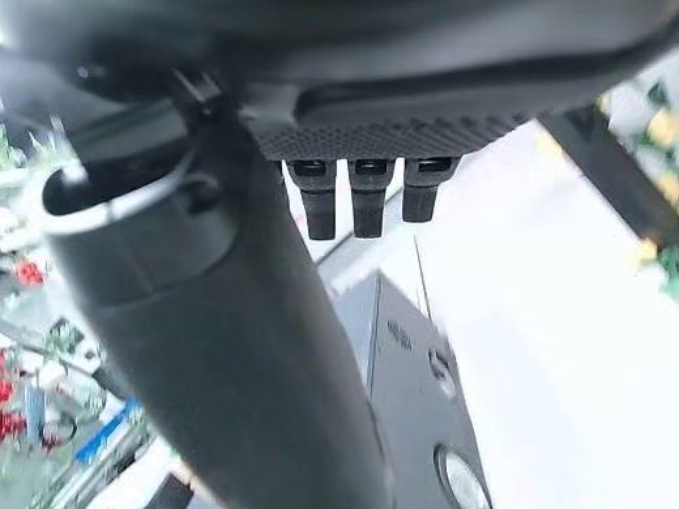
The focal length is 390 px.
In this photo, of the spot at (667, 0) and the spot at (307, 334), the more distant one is the spot at (307, 334).
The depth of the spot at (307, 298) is 3 inches.
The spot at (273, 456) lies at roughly 3 inches from the camera.
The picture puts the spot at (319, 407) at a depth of 3 inches.
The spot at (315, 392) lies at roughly 3 inches from the camera.
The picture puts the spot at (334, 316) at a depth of 3 inches.
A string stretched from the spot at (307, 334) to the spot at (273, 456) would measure 1 inch.
